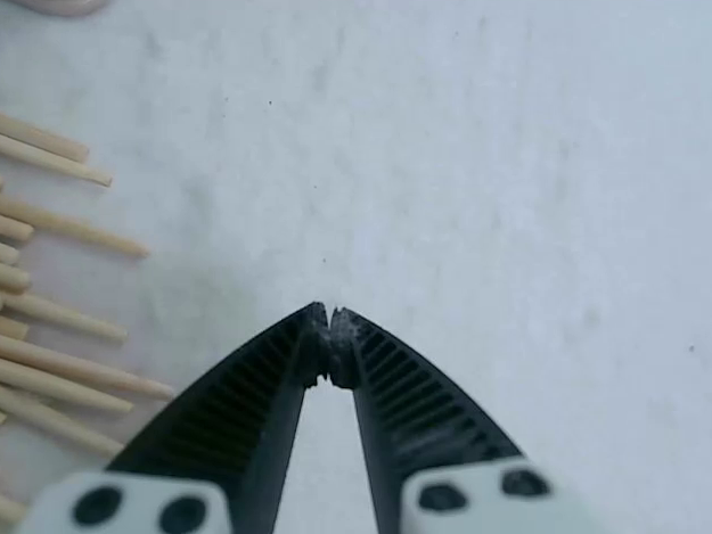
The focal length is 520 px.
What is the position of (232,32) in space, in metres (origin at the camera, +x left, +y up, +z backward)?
(0.043, 0.081, -0.178)

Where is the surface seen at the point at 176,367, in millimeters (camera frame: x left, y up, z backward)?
(51, -28, -146)

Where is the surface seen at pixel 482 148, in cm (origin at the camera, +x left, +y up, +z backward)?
(-4.7, 4.4, -19.3)

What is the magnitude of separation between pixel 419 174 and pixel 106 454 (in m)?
0.129

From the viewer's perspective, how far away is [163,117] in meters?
0.163

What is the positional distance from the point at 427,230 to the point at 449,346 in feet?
0.131

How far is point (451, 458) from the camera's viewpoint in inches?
3.35

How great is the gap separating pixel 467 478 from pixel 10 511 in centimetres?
11.8

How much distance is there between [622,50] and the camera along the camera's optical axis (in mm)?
235

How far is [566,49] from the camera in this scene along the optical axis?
0.729 feet

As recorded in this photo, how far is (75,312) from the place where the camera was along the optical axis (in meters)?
0.141

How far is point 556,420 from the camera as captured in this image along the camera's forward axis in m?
0.180

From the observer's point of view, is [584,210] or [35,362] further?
[584,210]

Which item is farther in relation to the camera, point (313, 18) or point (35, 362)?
point (313, 18)

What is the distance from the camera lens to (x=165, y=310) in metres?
0.149

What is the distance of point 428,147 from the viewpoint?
186mm

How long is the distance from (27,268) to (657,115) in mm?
254

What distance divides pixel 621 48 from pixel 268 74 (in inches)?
6.48

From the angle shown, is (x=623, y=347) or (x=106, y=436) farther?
(x=623, y=347)

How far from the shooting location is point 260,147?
16.8 centimetres

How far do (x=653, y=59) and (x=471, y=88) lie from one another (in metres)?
0.106
